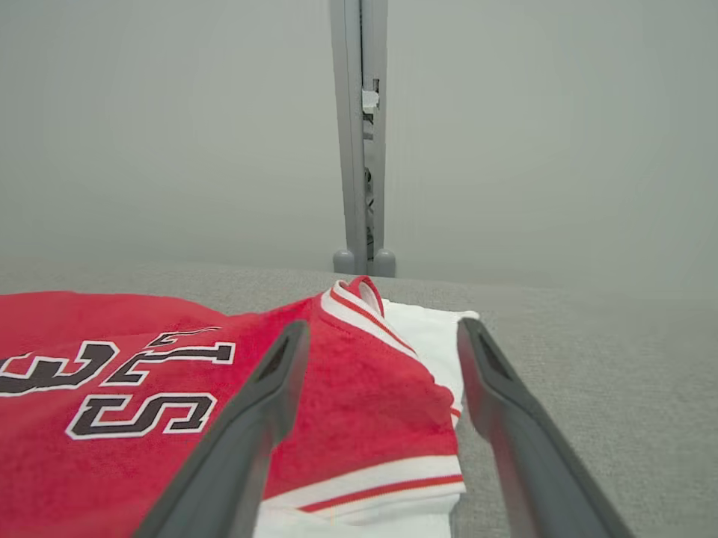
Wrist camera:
Operator: How distant is the surface at [633, 155] from the surface at [143, 62]? Report lengths in m.
Robot: 0.72 m
Operator: How far does the surface at [143, 62] lie from the point of view of this shot? Report lengths in m.
Robot: 0.56 m
Operator: Find the real distance, not the image one, between the surface at [7, 22] and the surface at [132, 332]. Report lengths in m.
Robot: 0.61 m
Operator: Depth estimate for the surface at [7, 22], please. Report lengths in m.
Robot: 0.55 m
Operator: Estimate the distance between the camera and the surface at [393, 264]. Report lengths in m.
Robot: 0.68 m
